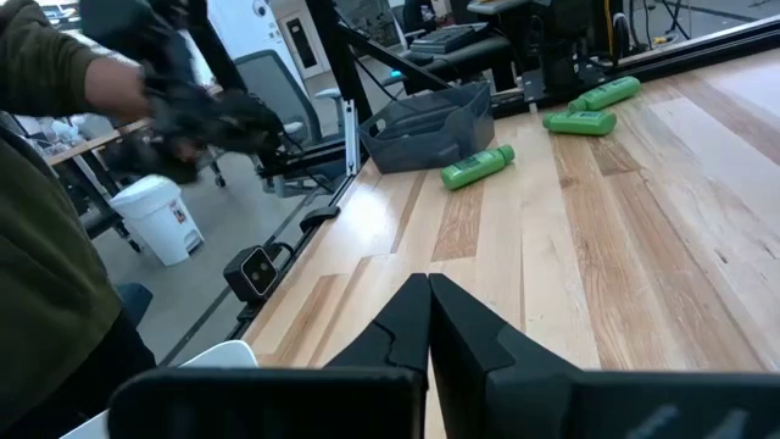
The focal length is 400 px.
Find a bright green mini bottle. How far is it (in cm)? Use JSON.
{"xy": [489, 160], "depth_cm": 51.6}
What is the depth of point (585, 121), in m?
0.519
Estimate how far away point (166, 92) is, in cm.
37.7
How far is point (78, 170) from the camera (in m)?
3.035
